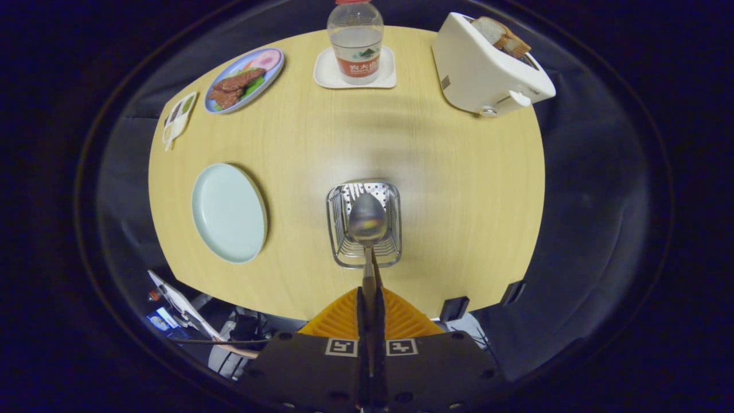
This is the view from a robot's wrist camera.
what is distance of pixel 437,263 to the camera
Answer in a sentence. The range from the camera to pixel 437,263 is 0.324 m.
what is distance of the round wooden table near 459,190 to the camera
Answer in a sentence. The range from the camera to the round wooden table near 459,190 is 0.293 m.
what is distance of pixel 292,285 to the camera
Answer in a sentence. The range from the camera to pixel 292,285 is 0.324 m.
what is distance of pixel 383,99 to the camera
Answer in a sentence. The range from the camera to pixel 383,99 is 0.253 m.
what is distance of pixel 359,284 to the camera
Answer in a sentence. The range from the camera to pixel 359,284 is 0.332 m.
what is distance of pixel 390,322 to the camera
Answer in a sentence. The range from the camera to pixel 390,322 is 0.089 m.
